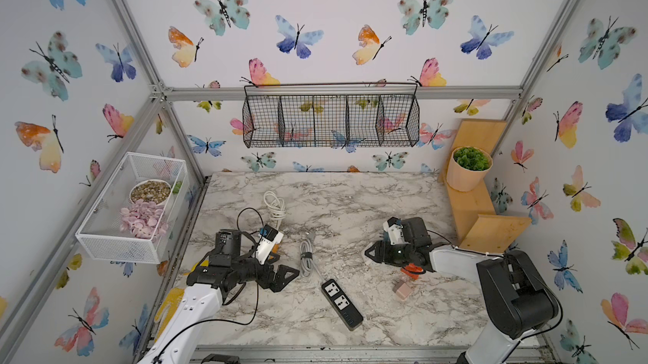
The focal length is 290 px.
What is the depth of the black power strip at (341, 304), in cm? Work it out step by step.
Edges: (322, 282), (360, 326)
True size ≈ 16.8 cm
Size in the image = sqrt((360 - 322)^2 + (326 - 282)^2) = 58 px
Distance from the camera = focal length * true size / size in the image = 290 * 16.8 / 58 = 84.0 cm
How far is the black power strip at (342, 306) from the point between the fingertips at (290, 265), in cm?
20.9
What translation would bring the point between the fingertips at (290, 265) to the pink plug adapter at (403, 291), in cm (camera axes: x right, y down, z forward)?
33.9, 10.4, 10.2
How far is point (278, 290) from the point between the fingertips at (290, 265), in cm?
10.4
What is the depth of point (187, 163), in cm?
116.3
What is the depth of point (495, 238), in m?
0.896
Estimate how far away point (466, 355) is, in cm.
66.1
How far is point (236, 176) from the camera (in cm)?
124.4
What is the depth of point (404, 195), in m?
1.175
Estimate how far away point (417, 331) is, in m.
0.843
